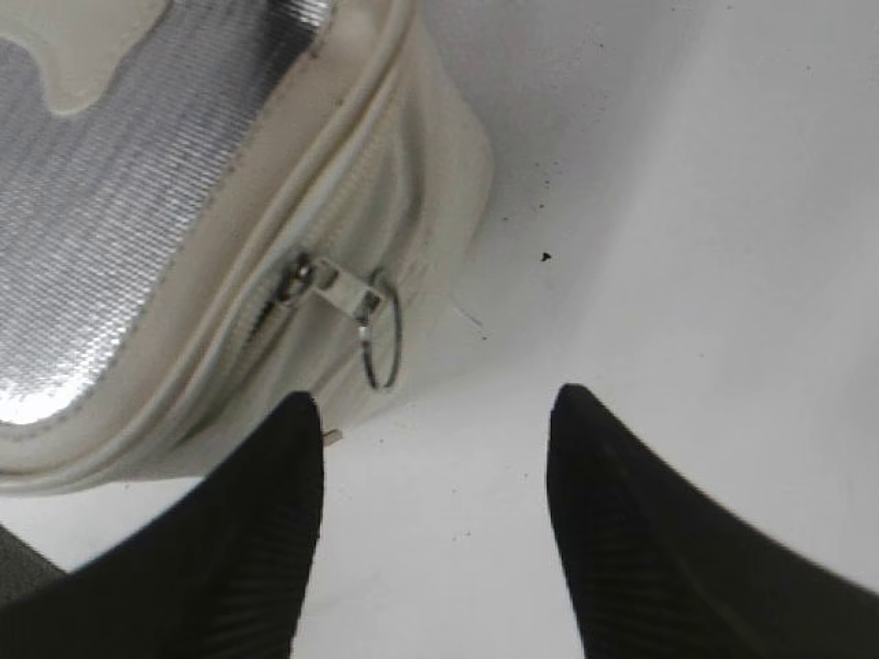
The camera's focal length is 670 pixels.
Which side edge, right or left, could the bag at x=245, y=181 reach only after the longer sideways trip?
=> Right.
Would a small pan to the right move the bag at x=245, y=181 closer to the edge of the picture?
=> Yes.
